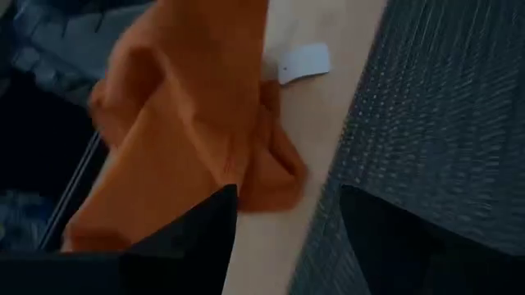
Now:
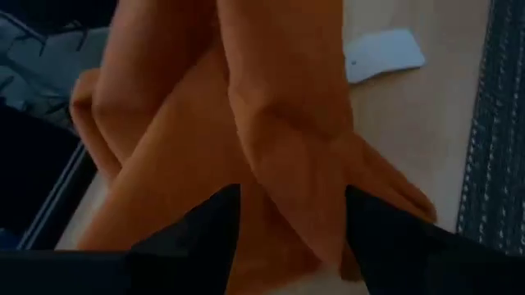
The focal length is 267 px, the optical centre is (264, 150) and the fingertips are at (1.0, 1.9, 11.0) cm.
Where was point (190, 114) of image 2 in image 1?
[156, 115]
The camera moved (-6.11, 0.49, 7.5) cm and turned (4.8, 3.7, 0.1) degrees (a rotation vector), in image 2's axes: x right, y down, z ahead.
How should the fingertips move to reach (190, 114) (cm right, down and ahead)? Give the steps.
In image 1: (156, 115)
Lens distortion: small
Corrected for the turn = (156, 115) rotated by (-4.8, -3.7, -0.1) degrees = (136, 137)
Parallax in x = 136 - 190 = -54 px
Pixels from centre = 136 - 264 = -128 px
Depth = (focal length × move right - pixels from centre × move ahead) / parallax = (267 × (-6.11) - (-128) × 7.5) / (-54) = (-1631.37 - (-960)) / (-54) = -671.37 / (-54) = 12.4 cm
Right of the camera = (x - centre x) × depth / focal length = (190 - 264) × 12.4 / 267 = -3.4 cm
Down from the camera = (y - centre y) × depth / focal length = (114 - 150) × 12.4 / 267 = -1.7 cm
Offset = (right, down, depth) - fingertips = (-3.4, -1.7, 12.4) - (1.0, 1.9, 11.0) = (-4.4, -3.6, 1.4) cm
Is that point where the fingertips would close? no
